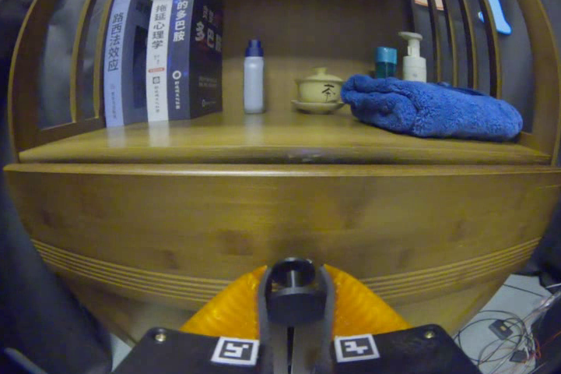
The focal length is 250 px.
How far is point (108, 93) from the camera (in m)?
0.263
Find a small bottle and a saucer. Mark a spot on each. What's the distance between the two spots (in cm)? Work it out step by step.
Small bottle: pixel (254, 102), depth ≈ 37.3 cm
Saucer: pixel (306, 106), depth ≈ 37.2 cm
Offset across the image ≈ 8.0 cm
Depth offset = 37.3 - 37.2 = 0.1 cm
Straight-line distance = √(offset across the image² + depth offset²) = √(8.0² + 0.1²) = 8.0 cm
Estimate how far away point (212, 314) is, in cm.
9.2
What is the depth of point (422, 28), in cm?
38.2
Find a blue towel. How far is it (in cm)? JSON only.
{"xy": [412, 108], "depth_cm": 18.6}
